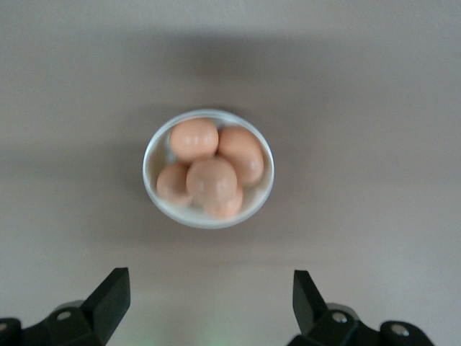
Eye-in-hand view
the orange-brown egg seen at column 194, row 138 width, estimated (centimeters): 4.4
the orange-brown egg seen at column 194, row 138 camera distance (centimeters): 23.7
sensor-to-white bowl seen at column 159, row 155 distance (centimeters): 26.4
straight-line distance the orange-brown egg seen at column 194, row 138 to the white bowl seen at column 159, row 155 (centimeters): 4.7
